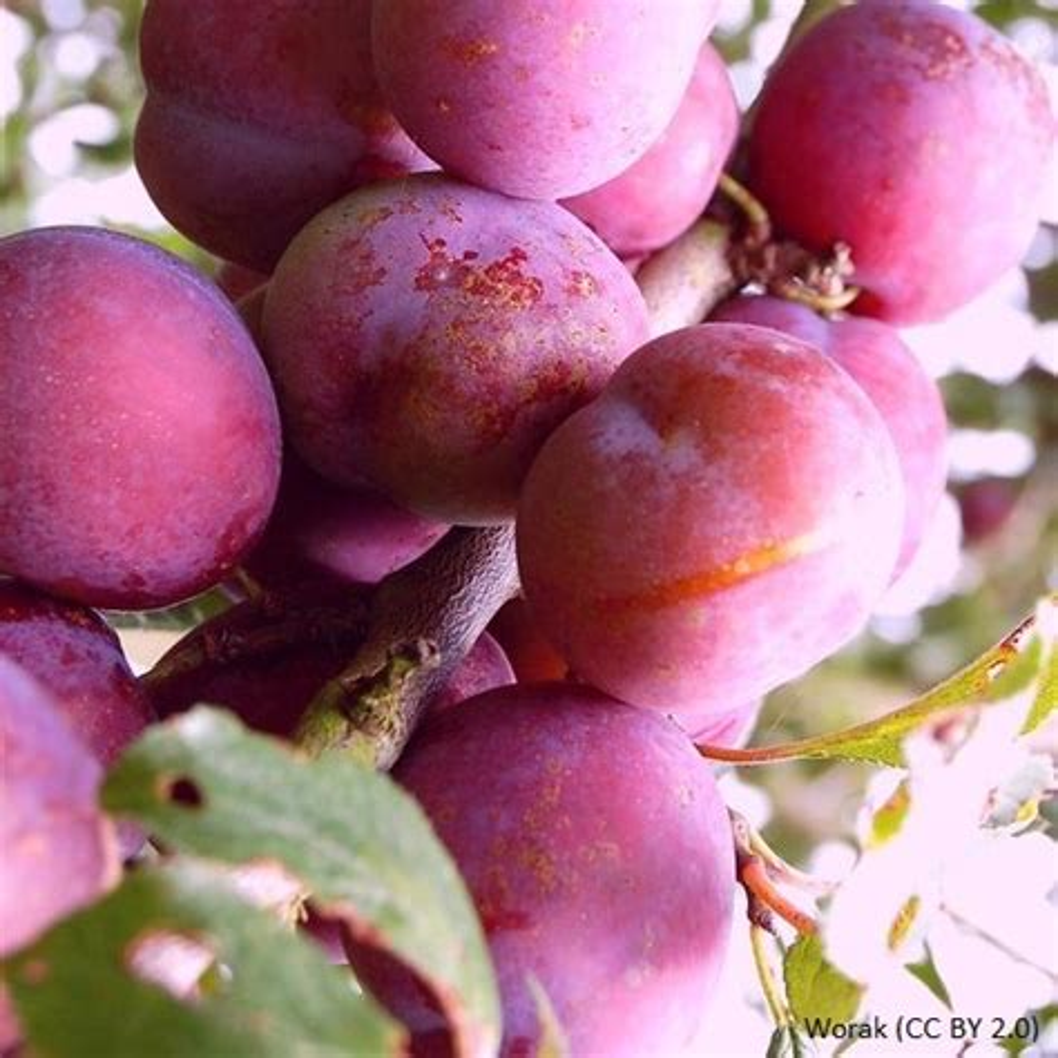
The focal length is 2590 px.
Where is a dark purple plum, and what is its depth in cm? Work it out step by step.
Position in the image: (882, 389)
Endpoints: (777, 297), (943, 492)
Size in the image = sqrt((943 - 777)^2 + (492 - 297)^2) = 256 px
Physical size: about 3.5 cm
Distance from the camera = focal length * physical size / size in the image = 2590 * 3.5 / 256 = 35.4 cm
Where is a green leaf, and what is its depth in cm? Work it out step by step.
Position in the image: (818, 985)
Endpoints: (791, 947), (844, 1021)
Size in the image = sqrt((844 - 791)^2 + (1021 - 947)^2) = 91 px
Physical size: about 1.0 cm
Distance from the camera = focal length * physical size / size in the image = 2590 * 1.0 / 91 = 28.5 cm
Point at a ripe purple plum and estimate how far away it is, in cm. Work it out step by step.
Position in the image: (710, 521)
Endpoints: (572, 659), (853, 382)
Size in the image = sqrt((853 - 572)^2 + (659 - 382)^2) = 395 px
Physical size: about 4.3 cm
Distance from the camera = focal length * physical size / size in the image = 2590 * 4.3 / 395 = 28.2 cm
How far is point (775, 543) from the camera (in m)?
0.278
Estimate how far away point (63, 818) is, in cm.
22.7
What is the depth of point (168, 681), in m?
0.314
